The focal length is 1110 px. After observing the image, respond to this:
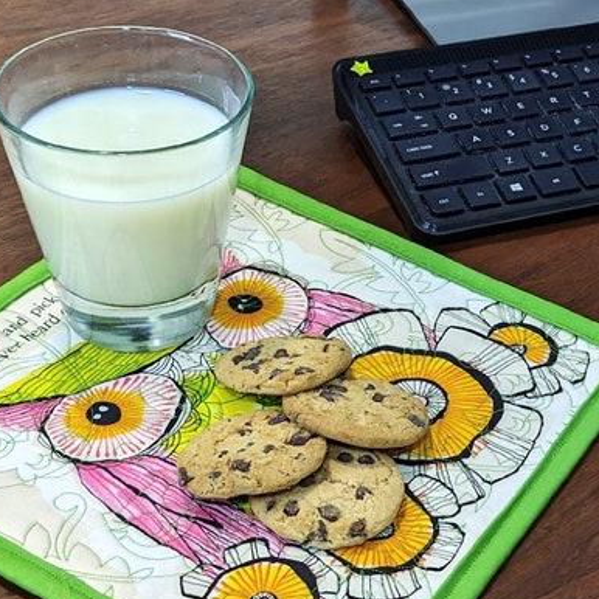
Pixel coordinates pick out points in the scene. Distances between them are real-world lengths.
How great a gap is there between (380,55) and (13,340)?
0.30 meters

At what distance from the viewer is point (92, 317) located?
532 mm

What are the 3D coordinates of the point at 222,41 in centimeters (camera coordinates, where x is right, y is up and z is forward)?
(-5, 18, 77)

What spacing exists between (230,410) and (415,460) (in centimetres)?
9

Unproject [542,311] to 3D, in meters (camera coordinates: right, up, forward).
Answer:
(0.12, -0.01, 0.56)

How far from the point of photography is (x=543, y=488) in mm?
465

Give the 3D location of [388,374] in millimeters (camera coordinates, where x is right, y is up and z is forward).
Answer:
(41, -35, 519)

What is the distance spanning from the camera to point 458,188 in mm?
621

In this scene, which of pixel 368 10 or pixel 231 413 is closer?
pixel 231 413

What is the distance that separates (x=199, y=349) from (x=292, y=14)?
36cm

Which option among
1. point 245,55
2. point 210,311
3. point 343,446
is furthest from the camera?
point 245,55

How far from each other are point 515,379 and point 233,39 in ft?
1.20

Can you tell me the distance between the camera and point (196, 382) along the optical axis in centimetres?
52

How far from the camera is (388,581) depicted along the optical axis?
42 centimetres

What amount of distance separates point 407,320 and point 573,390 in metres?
0.09

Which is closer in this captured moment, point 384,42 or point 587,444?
point 587,444

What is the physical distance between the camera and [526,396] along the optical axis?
51 centimetres

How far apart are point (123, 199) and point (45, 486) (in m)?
0.13

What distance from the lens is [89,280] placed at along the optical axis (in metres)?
0.52

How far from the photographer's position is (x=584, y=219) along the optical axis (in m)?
0.63

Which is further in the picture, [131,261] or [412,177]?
[412,177]

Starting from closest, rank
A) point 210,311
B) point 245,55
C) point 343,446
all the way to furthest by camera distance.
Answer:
point 343,446 → point 210,311 → point 245,55

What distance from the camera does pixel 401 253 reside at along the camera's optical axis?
1.95ft
